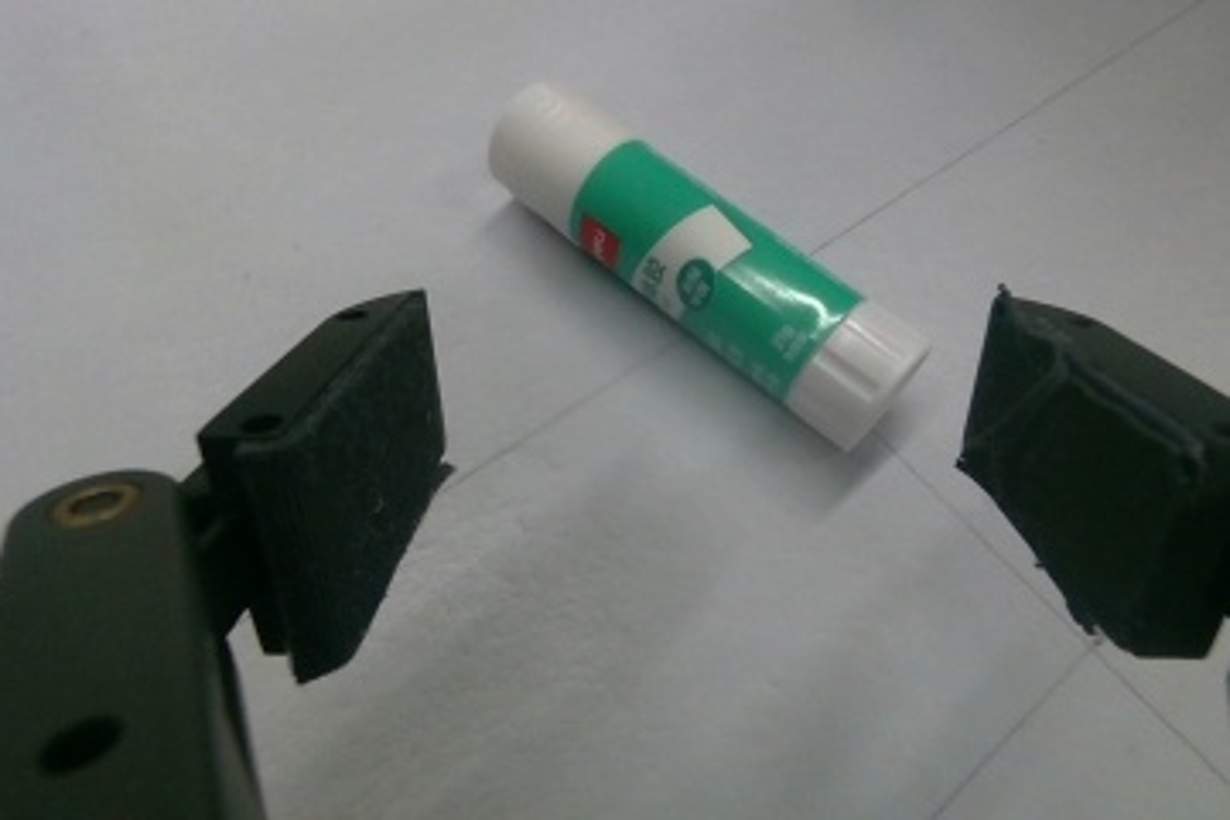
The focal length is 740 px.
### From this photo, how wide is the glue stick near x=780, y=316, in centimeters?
2.4 centimeters

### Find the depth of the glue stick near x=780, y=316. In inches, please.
5.1 inches

